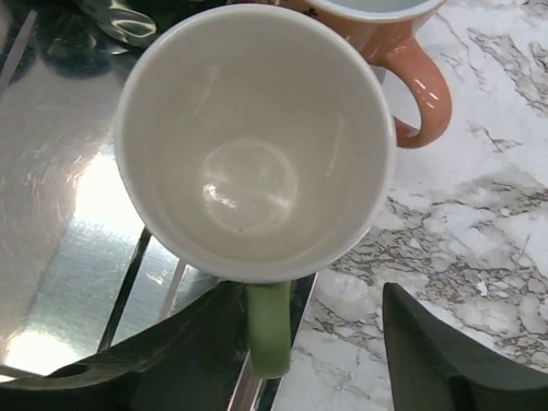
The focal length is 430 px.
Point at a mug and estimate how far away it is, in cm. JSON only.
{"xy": [255, 131], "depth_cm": 14.5}
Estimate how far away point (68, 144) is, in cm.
20.7
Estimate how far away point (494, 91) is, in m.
0.256
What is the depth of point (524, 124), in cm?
25.9
